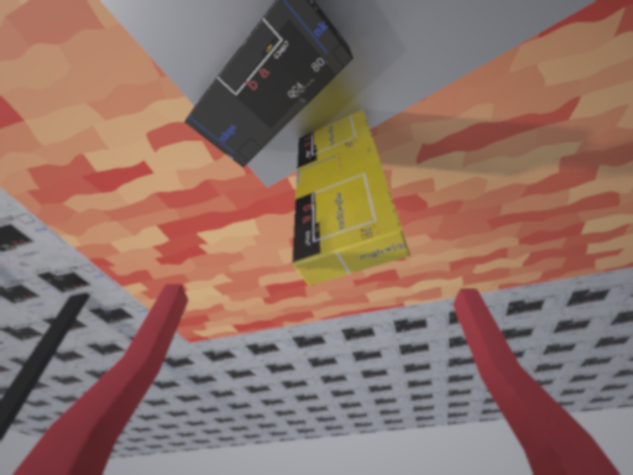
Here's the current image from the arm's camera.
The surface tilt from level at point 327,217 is 90 degrees.
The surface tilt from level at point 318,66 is 0 degrees.
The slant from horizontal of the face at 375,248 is 1 degree.
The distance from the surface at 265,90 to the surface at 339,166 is 0.056m.
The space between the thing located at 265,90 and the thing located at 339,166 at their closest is 0.019m.
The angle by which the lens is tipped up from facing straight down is 44 degrees.
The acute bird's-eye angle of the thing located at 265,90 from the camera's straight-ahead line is 48 degrees.
